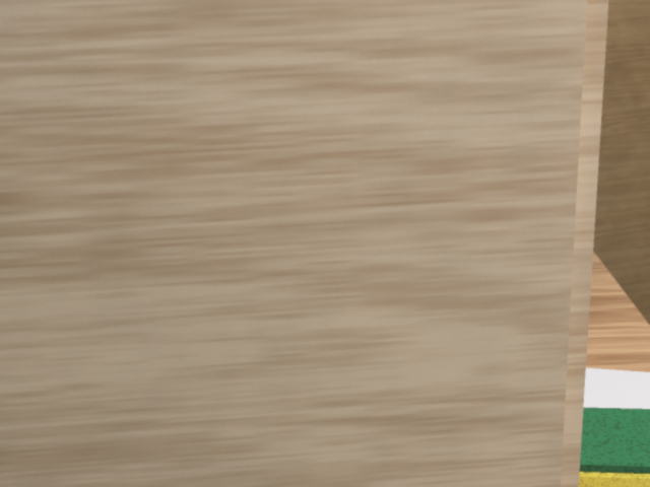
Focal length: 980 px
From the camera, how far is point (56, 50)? Around 12.3 inches.
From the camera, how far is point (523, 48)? Around 12.8 inches.
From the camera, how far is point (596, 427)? Around 21.0 inches.
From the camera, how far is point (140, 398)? Around 14.0 inches.
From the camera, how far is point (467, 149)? Around 13.2 inches.
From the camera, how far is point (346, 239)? Around 13.4 inches.
